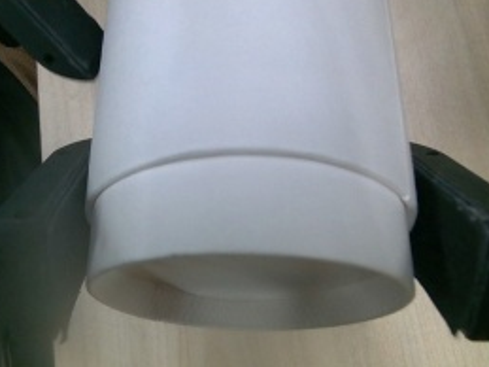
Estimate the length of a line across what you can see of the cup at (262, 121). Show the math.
Physical size ≈ 5.3 cm
Edge pixels: (95, 121), (403, 121)
Size in the image = 403 - 95 = 308 px
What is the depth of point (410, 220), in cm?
6.8
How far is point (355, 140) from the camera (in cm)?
6.0
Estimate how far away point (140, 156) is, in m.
0.061
